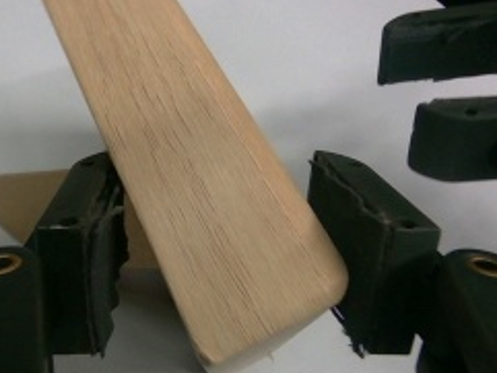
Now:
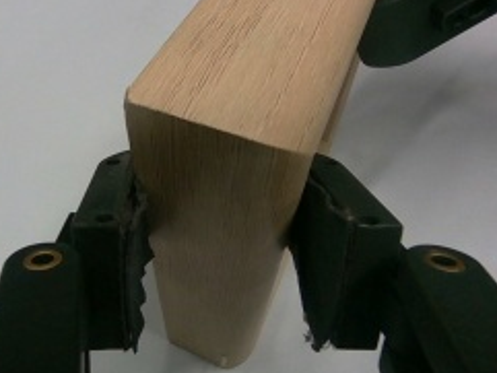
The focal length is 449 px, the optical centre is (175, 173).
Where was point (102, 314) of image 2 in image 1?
on the gripper
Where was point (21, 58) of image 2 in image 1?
[50, 75]
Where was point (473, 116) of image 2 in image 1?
hidden
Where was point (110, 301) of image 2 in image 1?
on the gripper
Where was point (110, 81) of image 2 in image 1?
hidden
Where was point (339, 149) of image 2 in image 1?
hidden
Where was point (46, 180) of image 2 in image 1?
hidden
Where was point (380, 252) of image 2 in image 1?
on the gripper
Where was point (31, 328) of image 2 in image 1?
on the gripper
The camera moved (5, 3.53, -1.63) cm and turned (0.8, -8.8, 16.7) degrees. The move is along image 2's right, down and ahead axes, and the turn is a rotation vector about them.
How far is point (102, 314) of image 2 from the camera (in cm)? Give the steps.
Same point in image 1: it moves with the camera, so can't triangulate
Estimated depth ≈ 7.7 cm
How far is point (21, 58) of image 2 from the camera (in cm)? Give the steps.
Same point in image 1: (50, 75)
Lens distortion: small
Without the rotation = (50, 75) rotated by (-0.8, 8.8, -16.7) degrees = (100, 113)
Disparity in x = 100 − 21 = 79 px
Pixels from centre = 100 − 175 = -75 px
Depth = (focal length × move right − pixels from centre × move ahead) / disparity = (449 × 5 − (-75) × (-1.63)) / 79 = (2245 − 122.25) / 79 = 2122.75 / 79 = 26.9 cm
